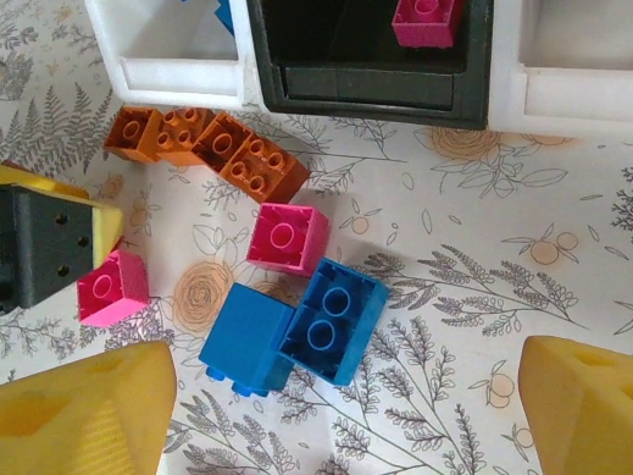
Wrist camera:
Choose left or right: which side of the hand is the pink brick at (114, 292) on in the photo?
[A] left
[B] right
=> A
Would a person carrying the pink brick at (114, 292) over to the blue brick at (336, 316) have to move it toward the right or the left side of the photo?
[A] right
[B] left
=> A
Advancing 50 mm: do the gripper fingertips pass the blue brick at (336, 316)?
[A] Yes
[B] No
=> B
